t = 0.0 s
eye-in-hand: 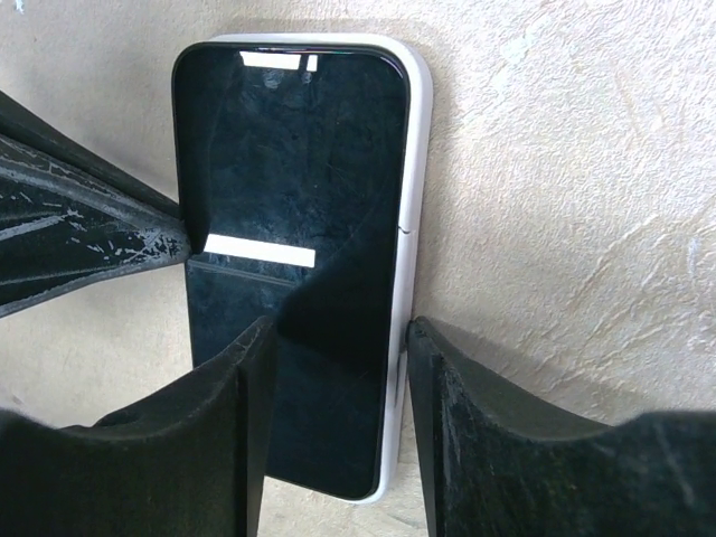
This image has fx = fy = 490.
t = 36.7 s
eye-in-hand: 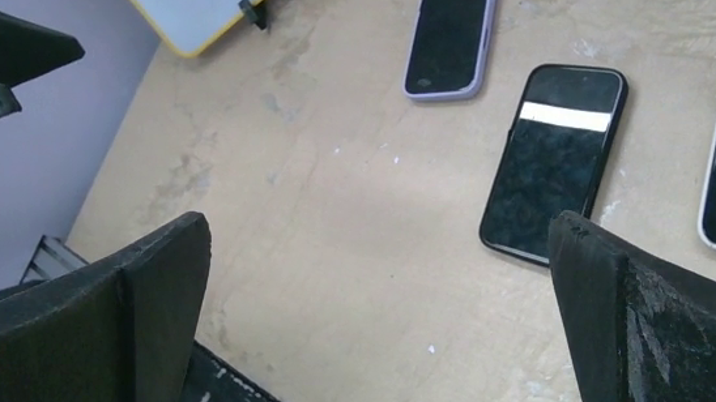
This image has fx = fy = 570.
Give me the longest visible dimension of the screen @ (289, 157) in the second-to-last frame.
Roughly 14.9 cm
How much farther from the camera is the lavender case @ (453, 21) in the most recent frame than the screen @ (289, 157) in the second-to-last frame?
36.8 cm
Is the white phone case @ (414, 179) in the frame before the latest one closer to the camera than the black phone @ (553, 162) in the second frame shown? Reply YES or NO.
YES
